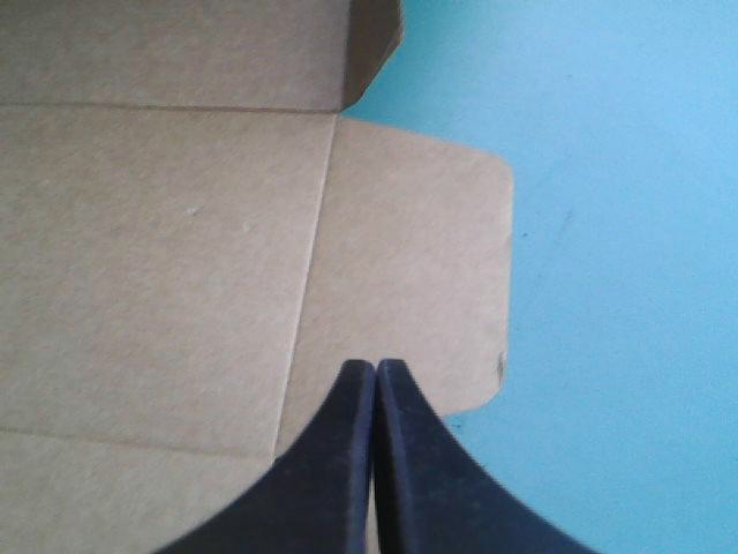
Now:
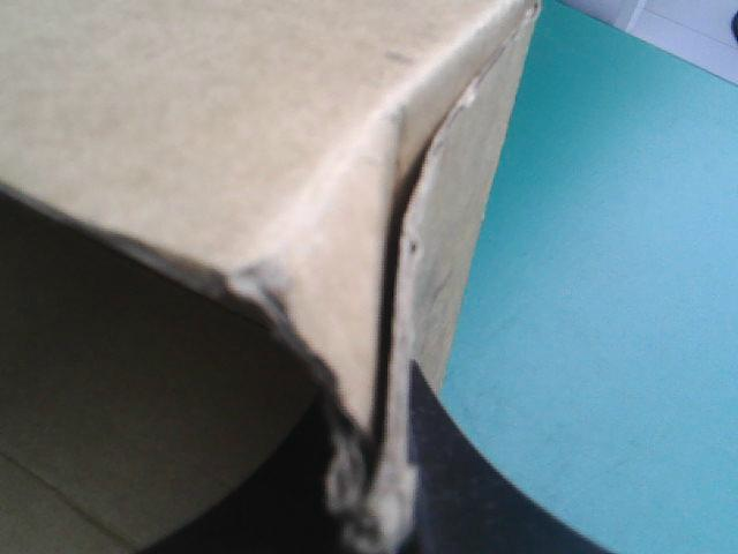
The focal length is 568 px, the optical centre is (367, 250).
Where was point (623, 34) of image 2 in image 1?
out of view
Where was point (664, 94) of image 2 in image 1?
out of view
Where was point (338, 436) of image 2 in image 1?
on the gripper
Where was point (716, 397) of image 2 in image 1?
[497, 92]
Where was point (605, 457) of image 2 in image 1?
[437, 131]
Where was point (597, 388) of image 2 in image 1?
[428, 99]
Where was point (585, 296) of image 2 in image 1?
[414, 52]
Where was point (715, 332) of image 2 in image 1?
[495, 59]
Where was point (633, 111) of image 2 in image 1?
out of view
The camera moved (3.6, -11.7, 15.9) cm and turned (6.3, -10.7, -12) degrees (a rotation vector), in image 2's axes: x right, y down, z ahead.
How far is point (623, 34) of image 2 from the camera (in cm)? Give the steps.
Same point in image 1: out of view, so can't triangulate
Estimated depth ≈ 46.6 cm
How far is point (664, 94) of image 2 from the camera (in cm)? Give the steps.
Same point in image 1: out of view, so can't triangulate
Estimated depth ≈ 42.3 cm
